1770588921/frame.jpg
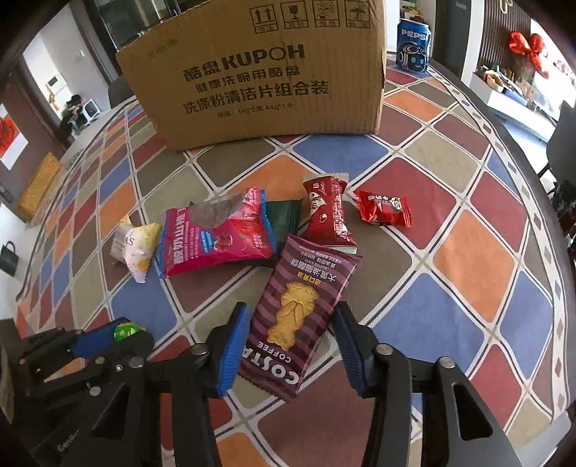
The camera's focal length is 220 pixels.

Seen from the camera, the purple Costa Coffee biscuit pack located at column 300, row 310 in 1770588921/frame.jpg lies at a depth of 4in.
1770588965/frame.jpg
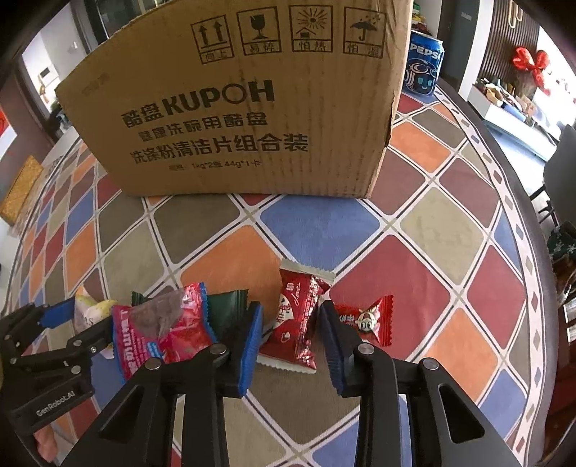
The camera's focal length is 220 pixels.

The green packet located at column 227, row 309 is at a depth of 5in.
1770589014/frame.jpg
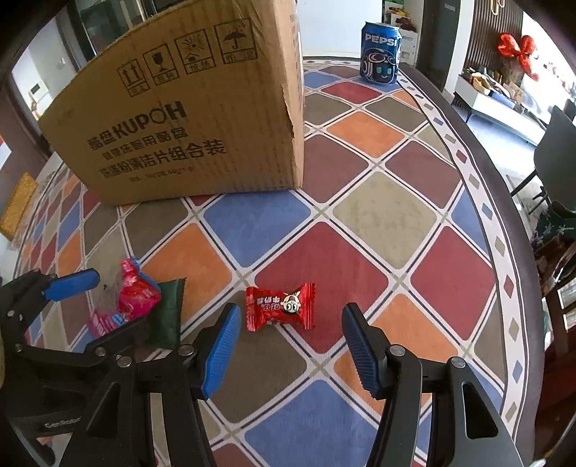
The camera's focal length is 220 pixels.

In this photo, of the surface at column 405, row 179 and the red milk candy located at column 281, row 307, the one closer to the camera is the red milk candy located at column 281, row 307.
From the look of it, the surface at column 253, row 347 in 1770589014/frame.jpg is 5in from the camera.
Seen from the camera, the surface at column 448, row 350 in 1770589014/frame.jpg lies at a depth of 4in.
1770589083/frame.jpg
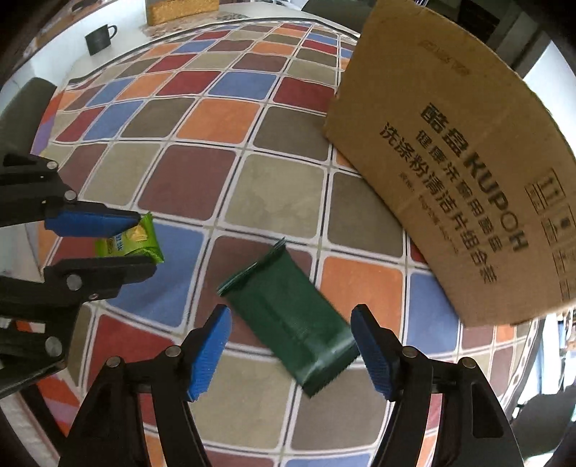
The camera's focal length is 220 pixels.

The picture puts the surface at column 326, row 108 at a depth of 8in.
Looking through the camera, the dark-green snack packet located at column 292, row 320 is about 5in away.
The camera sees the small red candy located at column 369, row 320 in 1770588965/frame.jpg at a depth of 4in.
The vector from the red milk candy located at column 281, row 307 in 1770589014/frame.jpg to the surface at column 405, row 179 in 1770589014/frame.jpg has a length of 6in.
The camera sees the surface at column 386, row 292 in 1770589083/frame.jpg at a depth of 6in.
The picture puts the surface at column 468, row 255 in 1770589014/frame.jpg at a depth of 5in.
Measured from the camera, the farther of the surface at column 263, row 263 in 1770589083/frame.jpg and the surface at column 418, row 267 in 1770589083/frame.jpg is the surface at column 418, row 267 in 1770589083/frame.jpg.
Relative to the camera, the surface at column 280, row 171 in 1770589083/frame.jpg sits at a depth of 7in.
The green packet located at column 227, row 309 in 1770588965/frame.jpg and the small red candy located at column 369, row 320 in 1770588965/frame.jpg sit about 3in from each other.
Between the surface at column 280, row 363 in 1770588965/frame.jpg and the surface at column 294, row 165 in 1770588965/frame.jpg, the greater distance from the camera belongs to the surface at column 294, row 165 in 1770588965/frame.jpg.
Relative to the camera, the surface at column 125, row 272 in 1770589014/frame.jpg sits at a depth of 5in.
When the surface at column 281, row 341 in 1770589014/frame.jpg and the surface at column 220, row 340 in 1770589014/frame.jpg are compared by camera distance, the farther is the surface at column 281, row 341 in 1770589014/frame.jpg.
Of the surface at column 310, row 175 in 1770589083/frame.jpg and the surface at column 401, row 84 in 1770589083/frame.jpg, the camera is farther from the surface at column 310, row 175 in 1770589083/frame.jpg.
